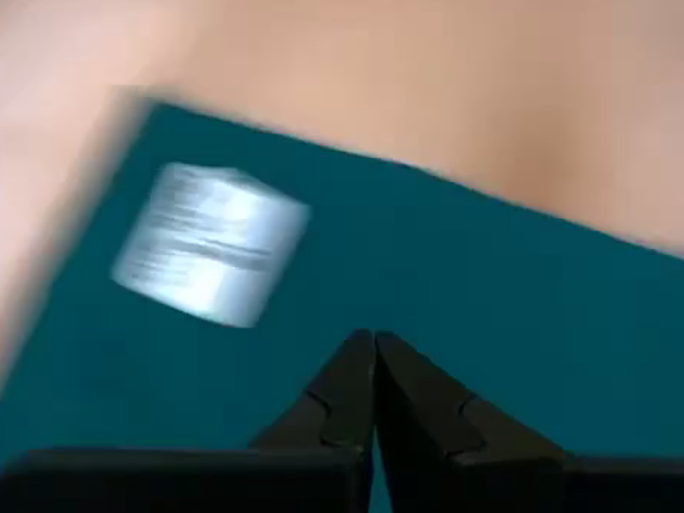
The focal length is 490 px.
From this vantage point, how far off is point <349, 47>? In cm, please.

21.6 cm

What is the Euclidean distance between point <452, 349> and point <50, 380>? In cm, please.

13.5 cm

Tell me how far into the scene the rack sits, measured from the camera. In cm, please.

I don't see the rack anywhere in the frame.

